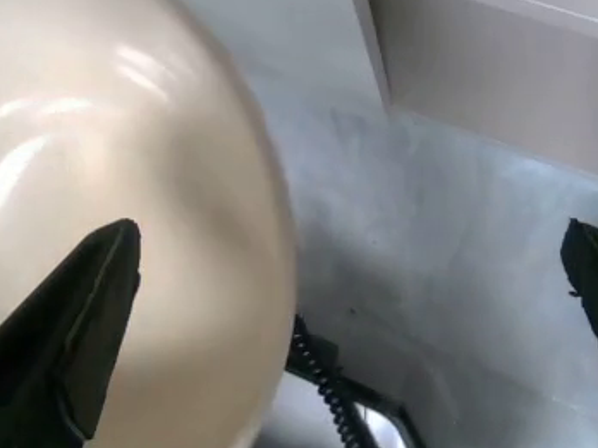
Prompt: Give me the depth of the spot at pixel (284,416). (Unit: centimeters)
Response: 71.6 cm.

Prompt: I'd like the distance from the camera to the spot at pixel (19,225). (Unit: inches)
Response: 6.7 in.

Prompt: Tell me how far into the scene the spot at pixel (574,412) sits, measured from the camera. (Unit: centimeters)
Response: 64.6 cm.

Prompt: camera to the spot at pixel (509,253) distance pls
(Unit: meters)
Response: 0.679 m.

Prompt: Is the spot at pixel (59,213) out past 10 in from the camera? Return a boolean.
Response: False

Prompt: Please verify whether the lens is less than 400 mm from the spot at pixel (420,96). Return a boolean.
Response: False

